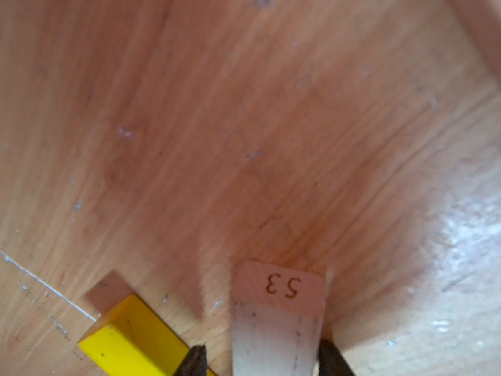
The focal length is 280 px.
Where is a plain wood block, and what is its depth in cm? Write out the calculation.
Pixel: (279, 296)
Opposite edges: (233, 354), (313, 367)
Apparent size = √((313 - 233)² + (367 - 354)²) = 81 px
True size ≈ 2.5 cm
Depth = focal length × true size / apparent size = 280 × 2.5 / 81 = 8.6 cm
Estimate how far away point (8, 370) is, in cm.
19.0
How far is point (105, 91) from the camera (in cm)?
7.6
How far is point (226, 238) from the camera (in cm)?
8.6
